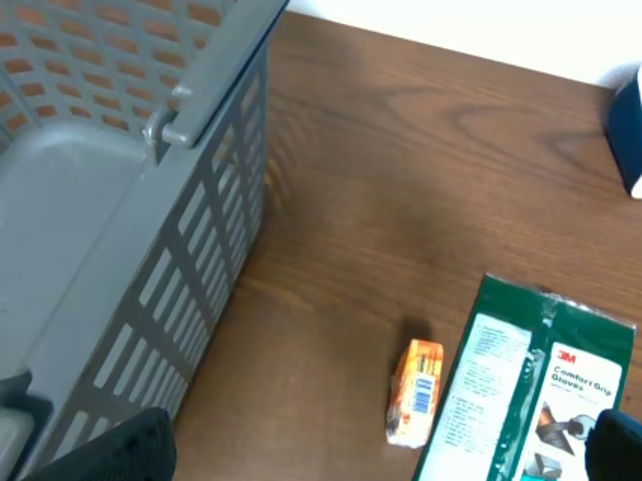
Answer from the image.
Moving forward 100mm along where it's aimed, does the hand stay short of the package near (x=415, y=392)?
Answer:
Yep
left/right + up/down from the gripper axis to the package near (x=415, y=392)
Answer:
Right 30mm, down 174mm
